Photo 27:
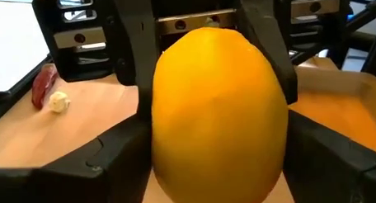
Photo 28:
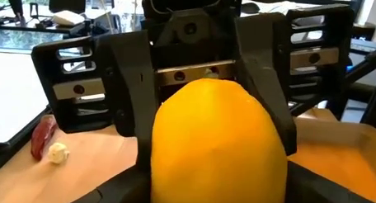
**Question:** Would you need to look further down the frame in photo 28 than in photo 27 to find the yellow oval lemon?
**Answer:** Yes.

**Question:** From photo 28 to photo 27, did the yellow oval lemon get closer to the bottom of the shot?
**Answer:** No.

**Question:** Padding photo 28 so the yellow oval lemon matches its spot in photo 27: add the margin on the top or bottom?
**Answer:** Bottom.

